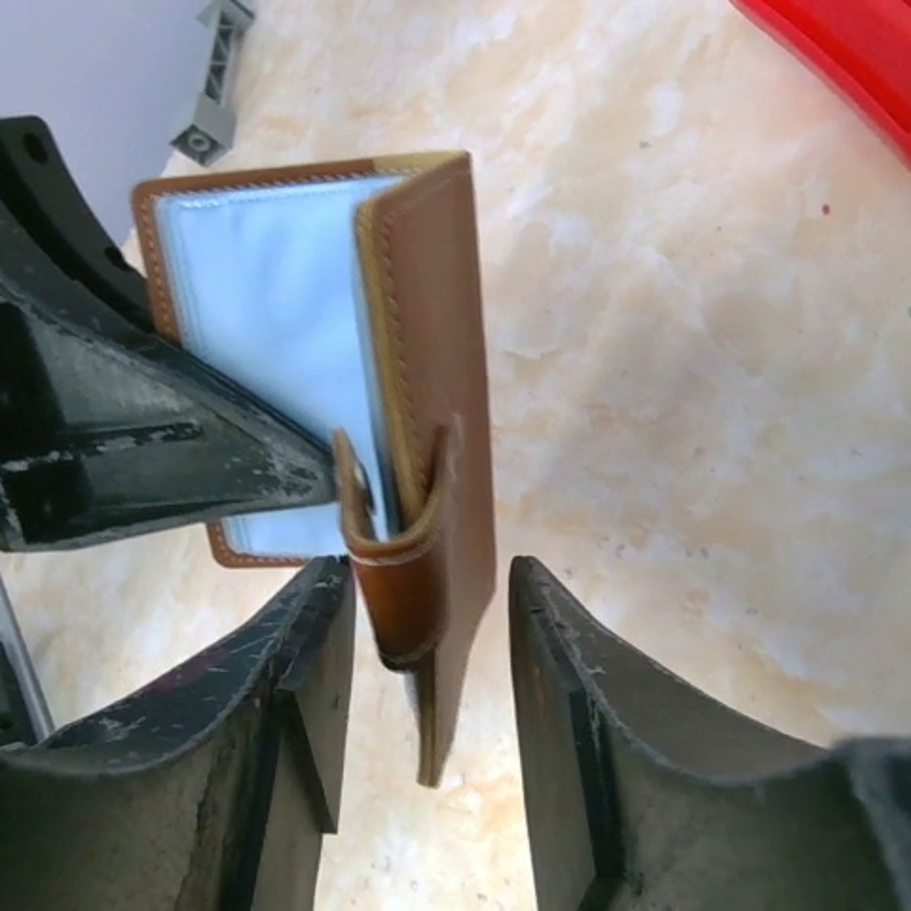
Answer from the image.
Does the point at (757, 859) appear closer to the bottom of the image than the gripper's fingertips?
Yes.
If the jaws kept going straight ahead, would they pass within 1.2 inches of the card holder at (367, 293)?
No.
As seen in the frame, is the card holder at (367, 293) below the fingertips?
No.
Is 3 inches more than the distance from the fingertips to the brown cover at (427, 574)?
Yes.
